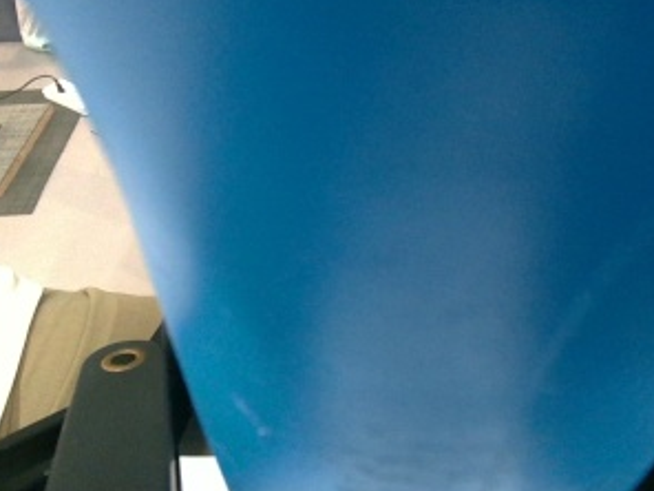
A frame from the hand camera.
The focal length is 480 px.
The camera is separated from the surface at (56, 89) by 5.1 feet.
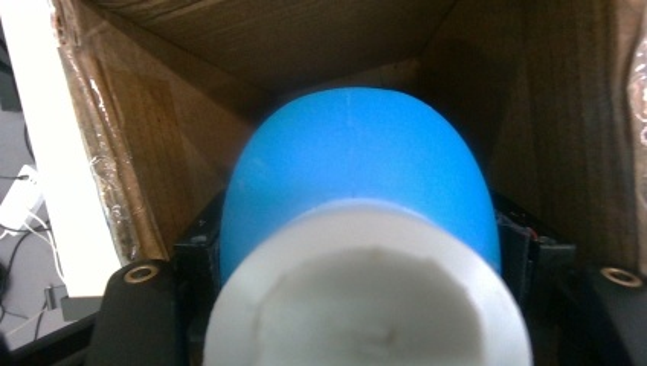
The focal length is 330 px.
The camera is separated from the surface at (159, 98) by 0.3 feet.
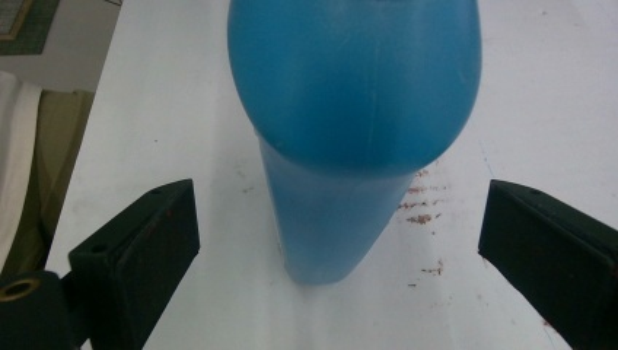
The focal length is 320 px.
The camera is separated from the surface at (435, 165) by 0.8 feet.
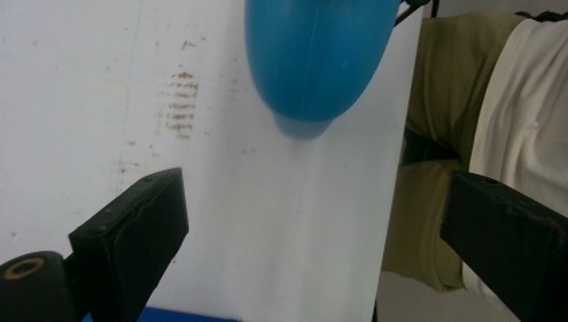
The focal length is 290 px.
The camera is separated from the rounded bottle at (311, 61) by 0.3 feet.
